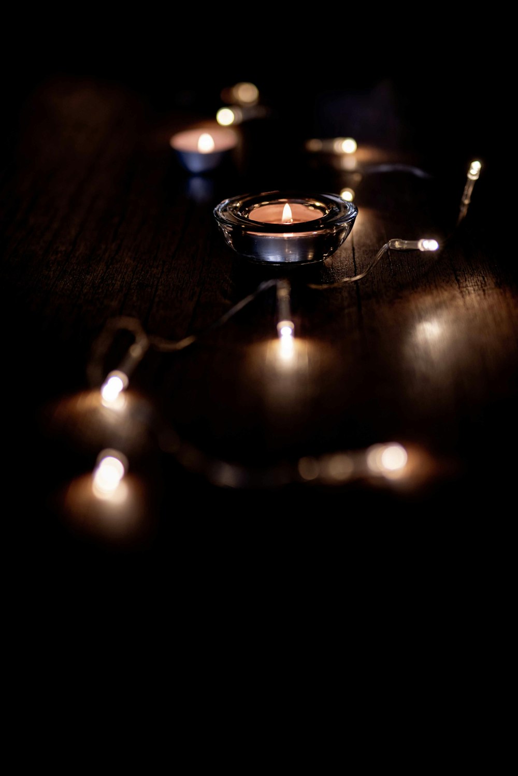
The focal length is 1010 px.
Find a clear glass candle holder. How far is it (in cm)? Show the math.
Pixel: (285, 225)
Edges: (218, 227), (352, 225)
Span in the image = √((352 - 218)² + (227 - 225)²) = 134 px
Actual span ≈ 6.5 cm
Distance from the camera = focal length × actual span / span in the image = 1010 × 6.5 / 134 = 49.0 cm
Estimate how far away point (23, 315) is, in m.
0.489
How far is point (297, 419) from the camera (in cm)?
41.1
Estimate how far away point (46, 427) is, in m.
0.416
